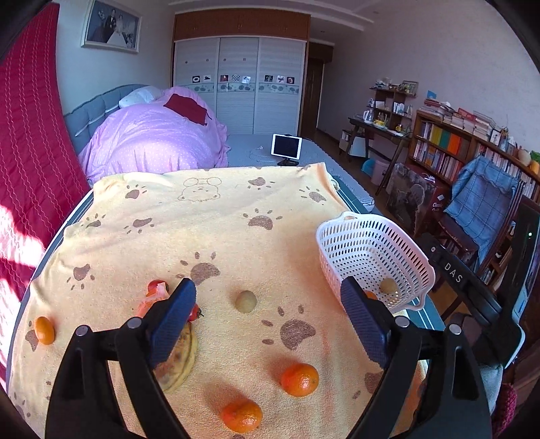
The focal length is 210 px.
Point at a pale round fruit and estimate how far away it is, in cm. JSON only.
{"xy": [245, 301], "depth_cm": 24.5}
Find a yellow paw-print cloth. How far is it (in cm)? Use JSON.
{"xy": [216, 230], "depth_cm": 36.5}
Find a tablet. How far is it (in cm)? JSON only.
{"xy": [286, 146], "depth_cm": 150.2}
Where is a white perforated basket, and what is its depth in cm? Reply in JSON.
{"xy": [357, 232], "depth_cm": 32.9}
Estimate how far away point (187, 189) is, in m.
0.474
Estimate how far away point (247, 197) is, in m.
0.459
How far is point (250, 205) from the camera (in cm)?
43.3
